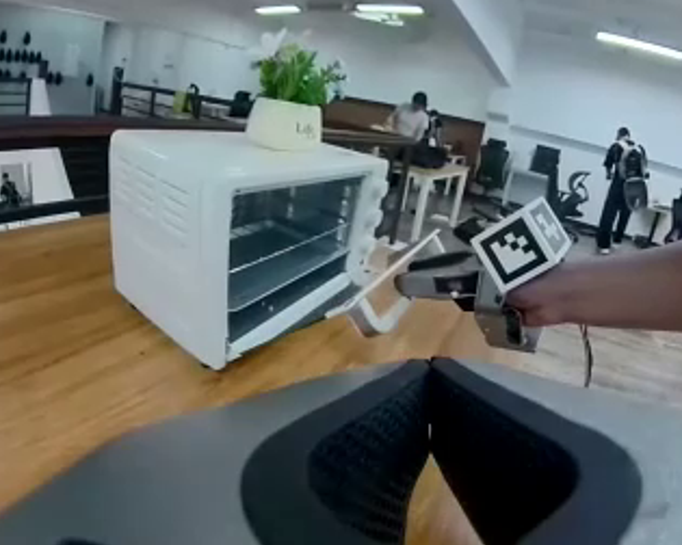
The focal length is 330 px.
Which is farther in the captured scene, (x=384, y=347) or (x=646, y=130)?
(x=646, y=130)

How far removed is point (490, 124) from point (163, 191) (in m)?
5.642

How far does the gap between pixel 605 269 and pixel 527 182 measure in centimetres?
543.8

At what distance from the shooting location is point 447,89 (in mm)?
4649

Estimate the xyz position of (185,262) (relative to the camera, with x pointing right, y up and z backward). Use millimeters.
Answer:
(-187, 6, -400)

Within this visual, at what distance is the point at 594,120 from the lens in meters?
3.753

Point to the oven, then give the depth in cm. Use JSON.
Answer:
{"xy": [208, 238], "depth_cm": 36.2}

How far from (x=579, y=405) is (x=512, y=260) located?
0.822 ft

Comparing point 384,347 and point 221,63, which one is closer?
point 384,347

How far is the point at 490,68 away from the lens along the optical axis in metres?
3.513

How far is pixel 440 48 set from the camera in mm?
4425

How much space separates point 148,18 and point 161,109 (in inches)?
70.53

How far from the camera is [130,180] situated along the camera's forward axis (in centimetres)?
42.4

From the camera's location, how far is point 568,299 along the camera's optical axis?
0.959 feet

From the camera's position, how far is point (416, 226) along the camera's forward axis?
9.545 ft

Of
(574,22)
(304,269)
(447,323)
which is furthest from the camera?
(574,22)

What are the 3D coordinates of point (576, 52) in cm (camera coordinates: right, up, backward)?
(368.3, 344.2, -351.2)

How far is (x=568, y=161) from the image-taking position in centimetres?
422.4
